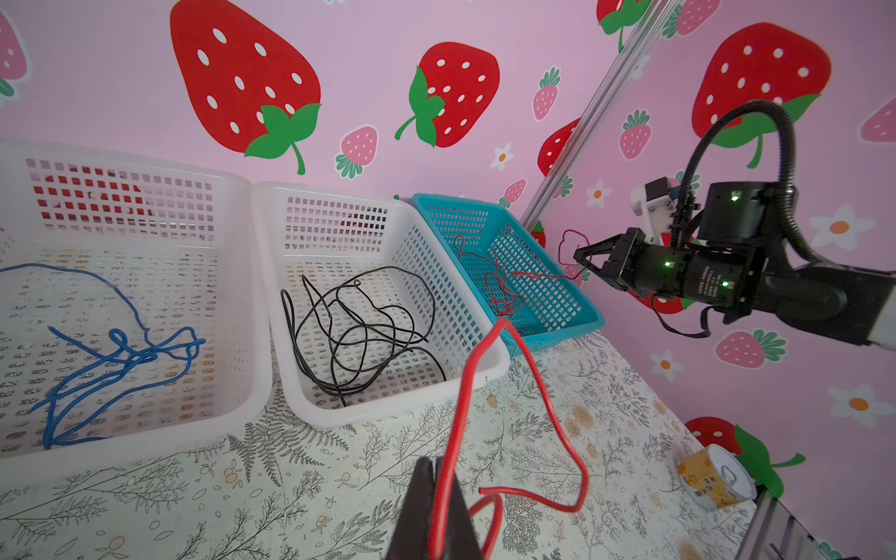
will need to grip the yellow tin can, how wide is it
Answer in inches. 3.7 in
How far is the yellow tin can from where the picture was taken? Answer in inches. 18.3 in
